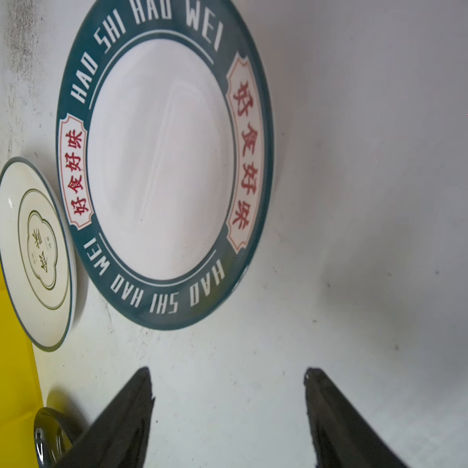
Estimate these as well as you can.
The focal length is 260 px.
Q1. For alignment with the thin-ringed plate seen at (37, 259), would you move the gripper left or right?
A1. Left!

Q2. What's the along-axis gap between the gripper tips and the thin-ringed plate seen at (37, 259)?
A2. About 18.2 centimeters.

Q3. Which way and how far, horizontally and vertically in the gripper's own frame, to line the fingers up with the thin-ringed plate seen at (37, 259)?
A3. Left by 20.1 centimeters and down by 6.5 centimeters.

